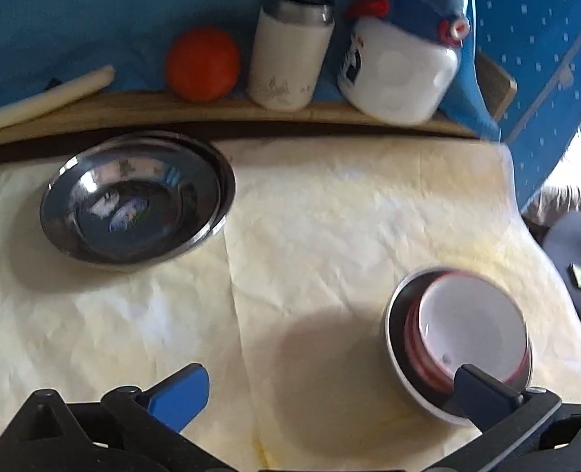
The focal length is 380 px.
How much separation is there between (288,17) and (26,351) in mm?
318

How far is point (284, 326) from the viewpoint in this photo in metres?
0.269

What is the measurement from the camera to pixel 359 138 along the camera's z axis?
1.302 feet

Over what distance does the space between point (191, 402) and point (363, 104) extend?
0.315 metres

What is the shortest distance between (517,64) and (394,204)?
1.000 feet

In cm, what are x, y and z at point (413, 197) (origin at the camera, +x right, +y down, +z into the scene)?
(13.1, -4.3, 39.2)

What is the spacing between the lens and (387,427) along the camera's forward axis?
0.751ft

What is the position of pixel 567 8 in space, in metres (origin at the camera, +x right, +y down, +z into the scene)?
(0.349, -0.320, 0.334)

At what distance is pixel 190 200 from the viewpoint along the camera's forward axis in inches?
12.47

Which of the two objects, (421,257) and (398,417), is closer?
(398,417)

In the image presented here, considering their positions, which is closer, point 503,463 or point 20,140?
point 503,463

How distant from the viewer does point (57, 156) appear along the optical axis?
0.335 meters

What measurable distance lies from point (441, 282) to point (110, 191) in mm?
289

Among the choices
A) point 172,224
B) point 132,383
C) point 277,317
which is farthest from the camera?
point 172,224

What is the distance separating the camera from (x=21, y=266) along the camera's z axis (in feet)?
0.851

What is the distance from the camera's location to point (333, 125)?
399mm

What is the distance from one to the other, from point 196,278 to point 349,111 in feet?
0.710

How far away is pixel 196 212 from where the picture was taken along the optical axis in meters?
0.303

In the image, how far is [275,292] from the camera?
28.7cm

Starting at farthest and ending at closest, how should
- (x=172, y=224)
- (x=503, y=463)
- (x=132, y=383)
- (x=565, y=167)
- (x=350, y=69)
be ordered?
(x=565, y=167)
(x=350, y=69)
(x=172, y=224)
(x=132, y=383)
(x=503, y=463)

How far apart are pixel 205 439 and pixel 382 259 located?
210mm

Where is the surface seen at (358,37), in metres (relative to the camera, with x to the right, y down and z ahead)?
(0.058, -0.188, 0.316)
